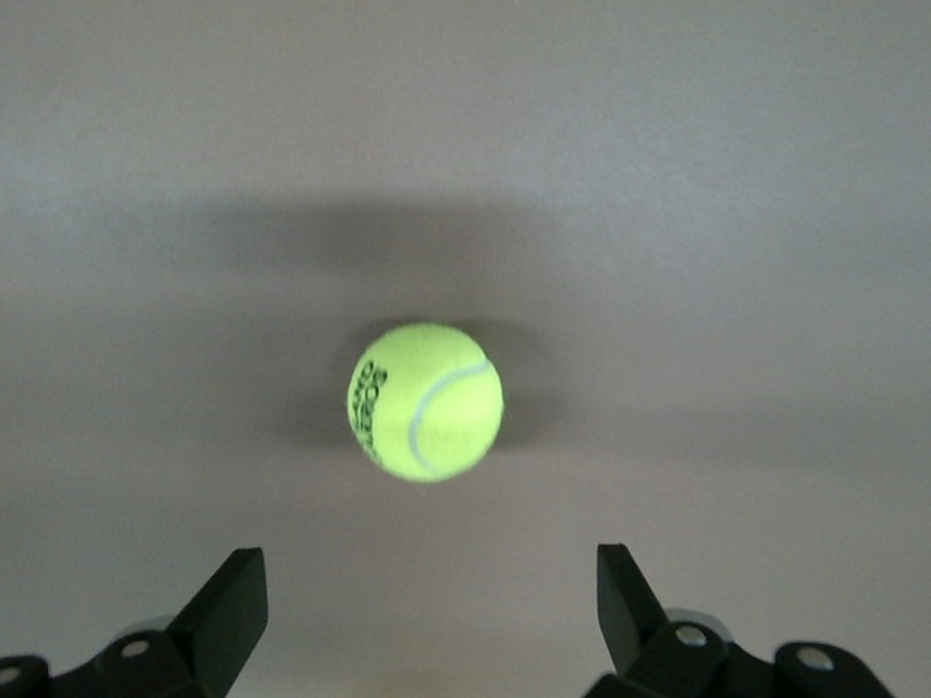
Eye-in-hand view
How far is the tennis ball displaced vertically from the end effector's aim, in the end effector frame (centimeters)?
3.5 cm up
